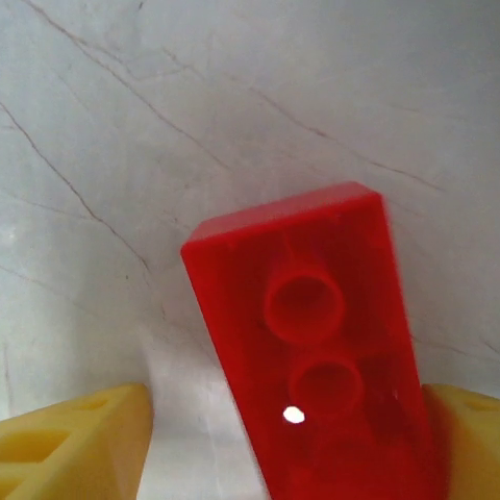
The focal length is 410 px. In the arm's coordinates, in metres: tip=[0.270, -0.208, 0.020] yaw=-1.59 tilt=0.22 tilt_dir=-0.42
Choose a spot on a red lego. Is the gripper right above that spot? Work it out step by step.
Red lego: at (303, 333)
Where the gripper would land: (283, 406)
Error right in the picture ≈ 0.001 m
Error up in the picture ≈ 0.027 m
Picture right, in the arm's axes = (cos(yaw), sin(yaw)) = (cos(-1.59), sin(-1.59)) = (-0.019, -1.000)
Picture up, in the arm's axes = (-sin(yaw), cos(yaw)) = (1.000, -0.019)
Move = error right × picture right + error up × picture up = 0.001 × (-0.019, -1.000) + 0.027 × (1.000, -0.019) = (0.027, -0.002) m
Target = tip + move = (0.270, -0.208) + (0.027, -0.002) = (0.297, -0.210) m
Distance to move = √(0.027² + (-0.002)²) = 0.027 m
Lined up (within 0.02 m)? 0.027 ≥ 0.02, so no
